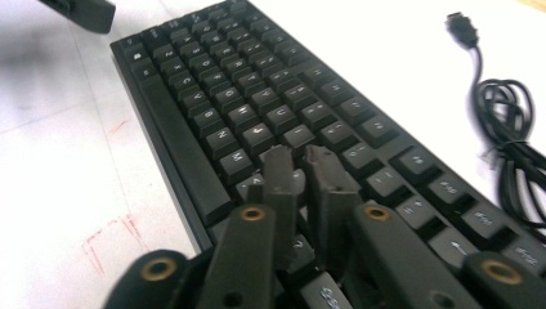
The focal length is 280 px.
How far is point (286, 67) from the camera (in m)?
0.197
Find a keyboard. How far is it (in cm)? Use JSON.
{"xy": [237, 94], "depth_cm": 17.9}
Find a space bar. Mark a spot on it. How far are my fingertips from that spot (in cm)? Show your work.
Where the fingertips would meet: at (294, 170), depth: about 11.2 cm
Space bar: at (209, 196), depth: about 14.0 cm
Ahead = object depth - fingertip depth = 14.0 - 11.2 = 2.8 cm
Right of the fingertips: about -4.0 cm
Down from the fingertips: about 1.5 cm
Total distance = sqrt(ahead^2 + right^2 + down^2) = sqrt(2.8^2 + (-4.0)^2 + 1.5^2) = 5.1 cm
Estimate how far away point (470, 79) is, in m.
0.213
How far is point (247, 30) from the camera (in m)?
0.228
